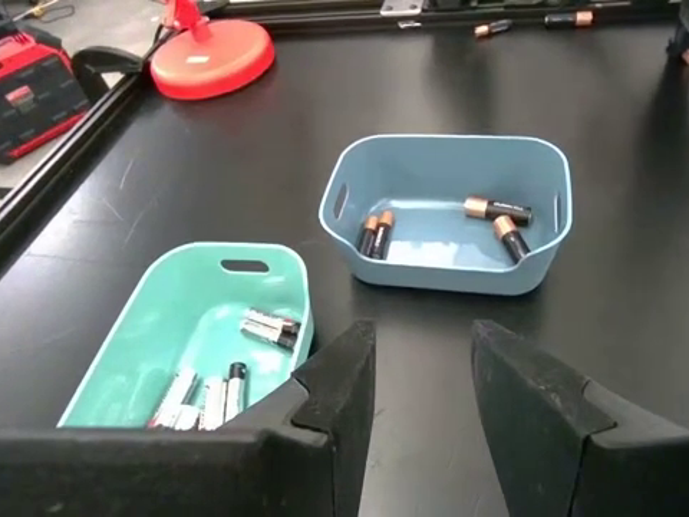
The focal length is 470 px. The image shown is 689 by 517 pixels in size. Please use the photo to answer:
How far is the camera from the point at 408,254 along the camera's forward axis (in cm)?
34.0

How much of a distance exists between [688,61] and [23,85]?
10.251 ft

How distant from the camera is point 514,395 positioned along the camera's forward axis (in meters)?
0.076

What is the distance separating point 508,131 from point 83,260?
0.395 meters

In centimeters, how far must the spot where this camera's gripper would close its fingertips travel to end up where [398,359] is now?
19.2

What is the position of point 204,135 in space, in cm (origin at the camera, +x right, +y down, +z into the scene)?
(-14.8, -13.1, 51.1)

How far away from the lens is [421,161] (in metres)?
0.351

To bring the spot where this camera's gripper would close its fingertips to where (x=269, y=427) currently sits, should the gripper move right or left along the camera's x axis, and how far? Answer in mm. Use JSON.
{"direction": "left", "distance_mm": 28}

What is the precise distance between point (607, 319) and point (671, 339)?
0.120 feet

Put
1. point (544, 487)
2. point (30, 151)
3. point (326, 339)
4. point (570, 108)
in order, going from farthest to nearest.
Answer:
point (30, 151)
point (570, 108)
point (326, 339)
point (544, 487)

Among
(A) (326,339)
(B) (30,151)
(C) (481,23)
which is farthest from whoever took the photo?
(B) (30,151)

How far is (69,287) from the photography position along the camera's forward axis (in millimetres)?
395

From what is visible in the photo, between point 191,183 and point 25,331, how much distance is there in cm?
18.3

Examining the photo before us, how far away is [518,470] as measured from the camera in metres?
0.075

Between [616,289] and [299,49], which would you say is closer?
[616,289]

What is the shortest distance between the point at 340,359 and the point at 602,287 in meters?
0.278

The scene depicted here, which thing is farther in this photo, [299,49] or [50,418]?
[299,49]

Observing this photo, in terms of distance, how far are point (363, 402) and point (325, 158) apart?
382mm

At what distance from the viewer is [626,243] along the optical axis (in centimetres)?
31.9

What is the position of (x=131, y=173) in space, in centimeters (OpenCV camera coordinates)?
(-21.5, -8.7, 48.9)

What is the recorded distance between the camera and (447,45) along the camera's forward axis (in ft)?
1.809

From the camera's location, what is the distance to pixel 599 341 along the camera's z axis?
27.5cm

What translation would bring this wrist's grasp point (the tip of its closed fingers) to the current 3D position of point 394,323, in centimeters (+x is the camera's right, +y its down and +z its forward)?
(1.5, 2.4, 20.3)

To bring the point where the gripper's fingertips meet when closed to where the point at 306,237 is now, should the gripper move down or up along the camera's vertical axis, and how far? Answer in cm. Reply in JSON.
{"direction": "up", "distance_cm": 3.7}

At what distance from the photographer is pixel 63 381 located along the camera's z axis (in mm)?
335

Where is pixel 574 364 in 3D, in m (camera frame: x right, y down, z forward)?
(0.139, 0.064, 0.269)

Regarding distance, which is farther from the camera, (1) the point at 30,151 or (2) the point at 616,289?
(1) the point at 30,151
